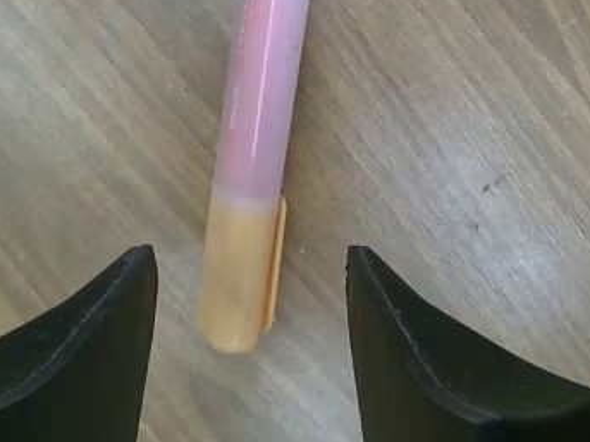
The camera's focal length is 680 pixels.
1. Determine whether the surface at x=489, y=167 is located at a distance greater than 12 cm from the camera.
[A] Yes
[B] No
A
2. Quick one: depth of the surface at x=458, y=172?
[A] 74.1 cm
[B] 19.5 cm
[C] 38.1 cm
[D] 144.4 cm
B
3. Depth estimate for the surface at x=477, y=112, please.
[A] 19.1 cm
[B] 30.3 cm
A
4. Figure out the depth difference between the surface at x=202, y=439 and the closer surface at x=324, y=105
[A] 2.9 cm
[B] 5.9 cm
A
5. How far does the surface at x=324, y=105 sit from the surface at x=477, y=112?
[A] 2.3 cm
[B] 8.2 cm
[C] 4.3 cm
C
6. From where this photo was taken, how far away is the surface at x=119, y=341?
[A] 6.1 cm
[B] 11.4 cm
B
